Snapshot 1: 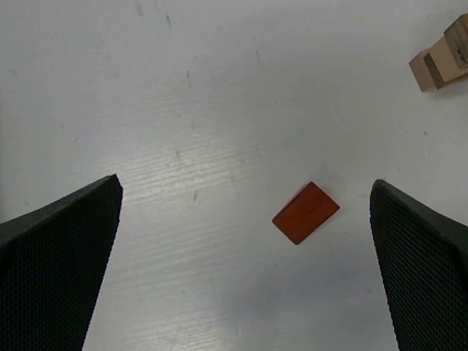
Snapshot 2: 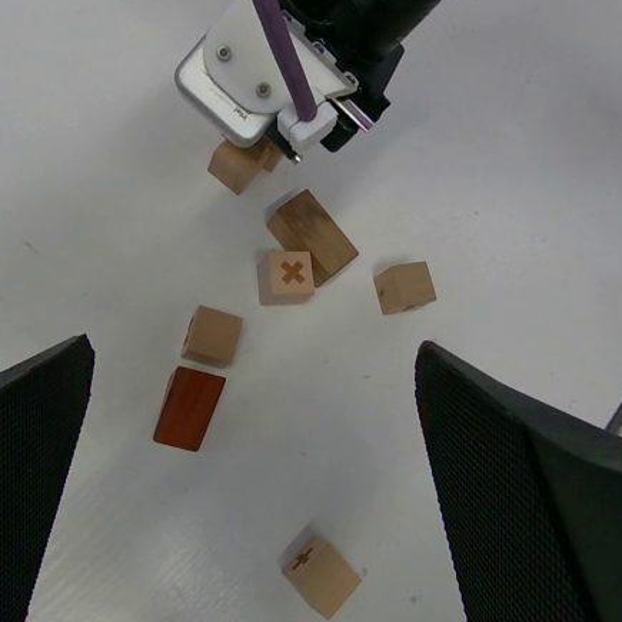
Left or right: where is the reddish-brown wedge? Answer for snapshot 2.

left

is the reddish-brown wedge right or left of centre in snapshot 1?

right

